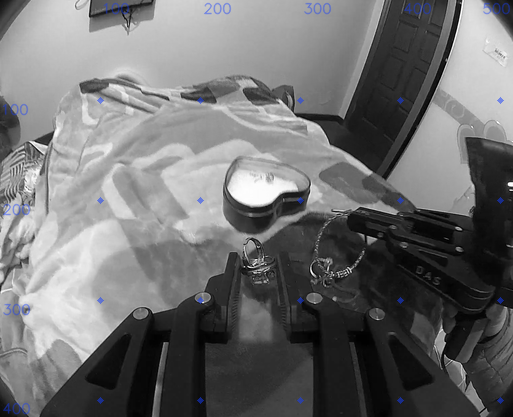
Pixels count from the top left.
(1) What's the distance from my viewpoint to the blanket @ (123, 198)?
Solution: About 20.3 cm.
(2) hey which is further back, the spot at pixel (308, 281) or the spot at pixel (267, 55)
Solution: The spot at pixel (267, 55) is further.
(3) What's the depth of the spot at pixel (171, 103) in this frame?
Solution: Somewhere near 49.8 cm.
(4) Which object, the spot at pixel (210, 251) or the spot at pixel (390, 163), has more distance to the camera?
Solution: The spot at pixel (390, 163) sits farther back.
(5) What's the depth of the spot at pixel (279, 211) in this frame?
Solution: Estimated at 22.1 cm.
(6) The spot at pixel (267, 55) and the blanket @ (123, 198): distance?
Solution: My estimate is 154.0 cm.
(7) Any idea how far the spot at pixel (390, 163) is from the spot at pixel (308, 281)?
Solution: My estimate is 128.4 cm.
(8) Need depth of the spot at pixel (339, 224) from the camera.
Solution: 22.7 cm.
